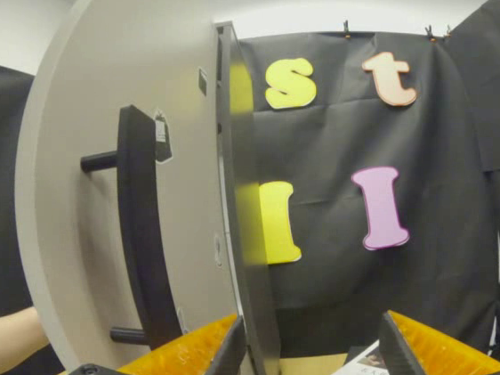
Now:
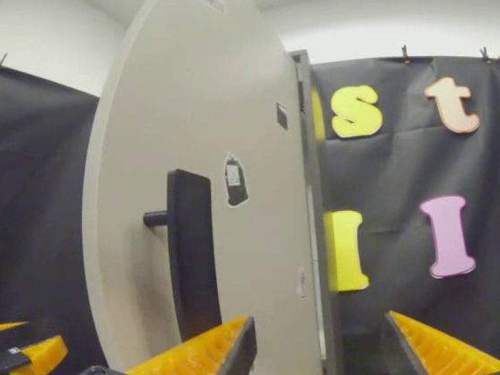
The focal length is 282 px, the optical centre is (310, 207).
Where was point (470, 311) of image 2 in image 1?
[406, 285]
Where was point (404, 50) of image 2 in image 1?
[345, 25]
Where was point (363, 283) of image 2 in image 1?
[295, 255]
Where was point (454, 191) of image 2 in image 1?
[387, 162]
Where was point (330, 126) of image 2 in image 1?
[262, 97]
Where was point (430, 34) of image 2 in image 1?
[374, 11]
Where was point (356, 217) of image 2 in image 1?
[286, 188]
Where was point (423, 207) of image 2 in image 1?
[355, 177]
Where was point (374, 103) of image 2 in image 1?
[309, 76]
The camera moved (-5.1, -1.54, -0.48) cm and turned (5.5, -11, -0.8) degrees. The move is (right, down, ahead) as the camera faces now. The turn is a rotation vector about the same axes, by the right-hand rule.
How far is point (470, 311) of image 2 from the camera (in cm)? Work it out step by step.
In image 1: (406, 285)
Lens distortion: too large to triangulate
Depth ≈ 74.2 cm
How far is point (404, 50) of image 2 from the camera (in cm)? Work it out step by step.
In image 1: (345, 25)
Lens distortion: too large to triangulate
Depth ≈ 96.8 cm
